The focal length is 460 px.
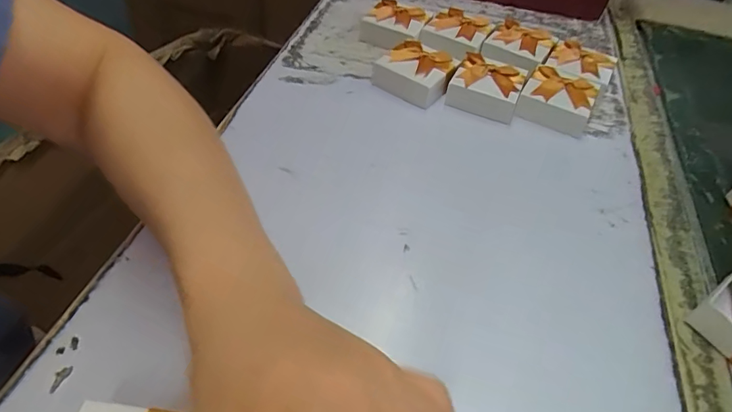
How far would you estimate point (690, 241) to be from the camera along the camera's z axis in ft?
1.250

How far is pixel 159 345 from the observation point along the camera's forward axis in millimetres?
289

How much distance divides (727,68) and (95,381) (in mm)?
723

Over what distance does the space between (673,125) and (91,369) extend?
56.7 cm

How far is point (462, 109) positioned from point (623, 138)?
0.548 feet

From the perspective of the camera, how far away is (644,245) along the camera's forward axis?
37.0cm

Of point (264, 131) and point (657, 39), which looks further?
point (657, 39)

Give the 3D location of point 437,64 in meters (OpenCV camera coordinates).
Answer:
(0.077, -0.153, 0.496)

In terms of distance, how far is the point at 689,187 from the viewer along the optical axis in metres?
0.433

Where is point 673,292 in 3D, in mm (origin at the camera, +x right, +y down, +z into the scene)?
(231, 65, 342)

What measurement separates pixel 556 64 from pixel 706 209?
8.30 inches

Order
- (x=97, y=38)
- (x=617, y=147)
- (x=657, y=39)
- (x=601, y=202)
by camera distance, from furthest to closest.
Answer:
(x=657, y=39) → (x=617, y=147) → (x=601, y=202) → (x=97, y=38)

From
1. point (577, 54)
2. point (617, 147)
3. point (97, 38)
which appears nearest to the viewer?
point (97, 38)

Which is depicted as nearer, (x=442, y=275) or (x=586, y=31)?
(x=442, y=275)

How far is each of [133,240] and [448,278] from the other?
28.9 centimetres

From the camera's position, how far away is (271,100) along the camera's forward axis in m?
0.521

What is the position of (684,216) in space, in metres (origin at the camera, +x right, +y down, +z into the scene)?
(0.279, 0.009, 0.399)

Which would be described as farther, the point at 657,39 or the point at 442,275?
the point at 657,39

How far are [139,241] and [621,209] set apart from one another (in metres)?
0.392

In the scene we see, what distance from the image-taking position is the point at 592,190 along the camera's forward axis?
1.342ft

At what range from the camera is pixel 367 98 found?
493 millimetres

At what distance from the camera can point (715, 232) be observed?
0.394 m

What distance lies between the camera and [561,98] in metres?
0.458
